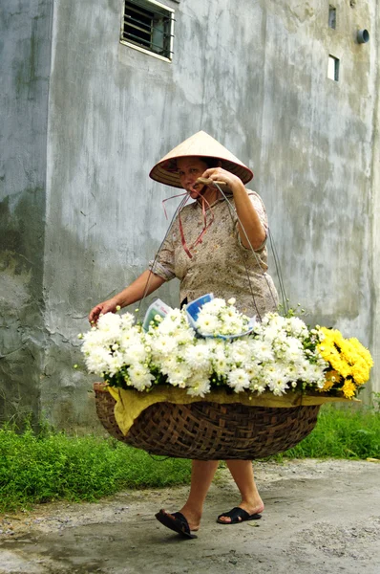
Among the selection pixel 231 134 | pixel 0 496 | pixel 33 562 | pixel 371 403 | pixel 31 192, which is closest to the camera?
pixel 33 562

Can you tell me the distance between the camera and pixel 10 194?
5543 mm

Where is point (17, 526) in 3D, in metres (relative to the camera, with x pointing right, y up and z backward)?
(-0.87, -1.20, -4.04)

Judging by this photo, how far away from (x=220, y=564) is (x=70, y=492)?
1356 mm

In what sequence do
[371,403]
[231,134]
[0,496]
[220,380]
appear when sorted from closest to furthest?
1. [220,380]
2. [0,496]
3. [231,134]
4. [371,403]

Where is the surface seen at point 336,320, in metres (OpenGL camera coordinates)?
(1.55, -0.35, -8.50)

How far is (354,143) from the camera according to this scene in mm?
8914

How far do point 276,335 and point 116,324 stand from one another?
618 mm

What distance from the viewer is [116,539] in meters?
3.87

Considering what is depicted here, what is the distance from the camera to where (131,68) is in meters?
6.02

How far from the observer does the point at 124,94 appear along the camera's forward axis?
235 inches

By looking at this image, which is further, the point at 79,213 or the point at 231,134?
the point at 231,134

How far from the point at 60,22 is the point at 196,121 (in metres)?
1.52

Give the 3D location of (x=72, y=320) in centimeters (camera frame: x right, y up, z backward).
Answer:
(-81, -23, -554)

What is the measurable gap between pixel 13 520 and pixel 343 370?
2.02 metres

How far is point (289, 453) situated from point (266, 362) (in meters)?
3.60

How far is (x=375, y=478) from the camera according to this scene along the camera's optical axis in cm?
582

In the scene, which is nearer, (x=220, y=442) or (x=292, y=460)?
(x=220, y=442)

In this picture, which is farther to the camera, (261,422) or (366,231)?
(366,231)

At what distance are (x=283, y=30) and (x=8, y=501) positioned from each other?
17.4ft

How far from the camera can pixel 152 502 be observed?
469cm

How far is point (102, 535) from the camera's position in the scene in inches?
155

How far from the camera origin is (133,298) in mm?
3914
